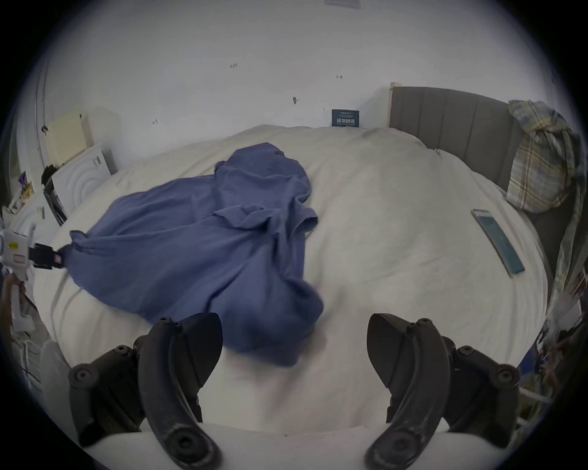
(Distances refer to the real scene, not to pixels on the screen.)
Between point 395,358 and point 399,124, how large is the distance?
1.074 m

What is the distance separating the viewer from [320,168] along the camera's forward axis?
35.1 cm

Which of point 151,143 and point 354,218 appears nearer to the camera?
point 354,218

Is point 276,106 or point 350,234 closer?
point 350,234

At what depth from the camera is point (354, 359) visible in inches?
4.42

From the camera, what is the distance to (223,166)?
0.306 meters

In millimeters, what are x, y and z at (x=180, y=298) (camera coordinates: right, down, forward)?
(-117, 65, 148)

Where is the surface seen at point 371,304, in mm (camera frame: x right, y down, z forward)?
(72, 65, 145)

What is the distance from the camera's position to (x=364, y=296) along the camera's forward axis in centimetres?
15.1

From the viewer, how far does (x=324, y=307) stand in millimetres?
148

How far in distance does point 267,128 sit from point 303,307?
3.203 feet

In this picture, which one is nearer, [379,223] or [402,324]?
[402,324]

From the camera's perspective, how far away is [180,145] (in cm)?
95.0

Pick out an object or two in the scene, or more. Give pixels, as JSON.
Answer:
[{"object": "phone", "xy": [497, 241]}, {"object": "plaid garment", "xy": [540, 166]}]

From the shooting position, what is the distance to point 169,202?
27.6 centimetres

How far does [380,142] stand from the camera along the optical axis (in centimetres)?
50.6

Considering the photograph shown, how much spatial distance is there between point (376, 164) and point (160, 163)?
34.20 inches

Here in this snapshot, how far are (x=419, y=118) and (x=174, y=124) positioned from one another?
1.441 m
